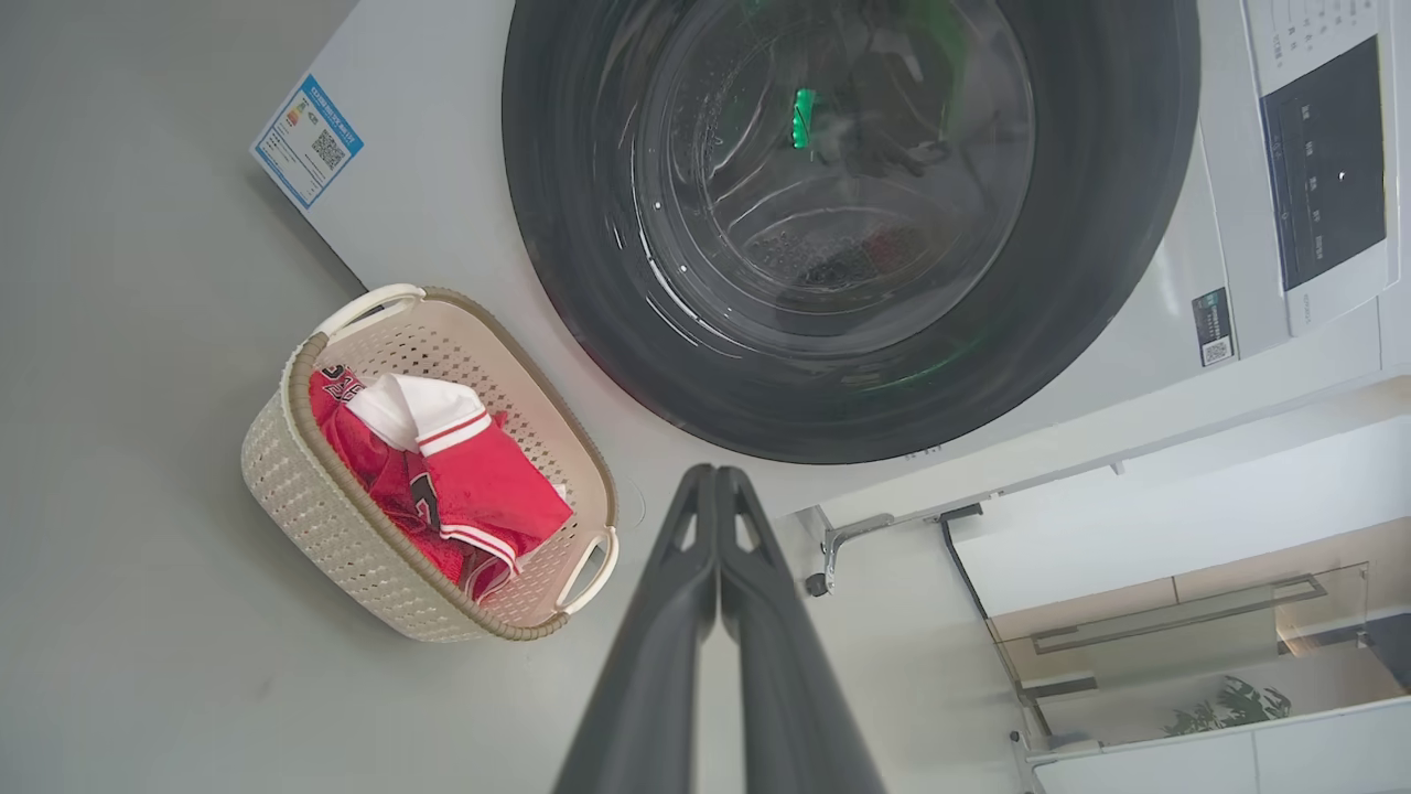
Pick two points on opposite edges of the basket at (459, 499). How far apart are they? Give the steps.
Physical span ≈ 27.6 cm
Endpoints: (307, 340), (569, 615)
Span in pixels = √((569 − 307)² + (615 − 340)²) = 380 px
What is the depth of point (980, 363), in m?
0.437
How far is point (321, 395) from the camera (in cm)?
38.9
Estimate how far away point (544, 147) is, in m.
0.418
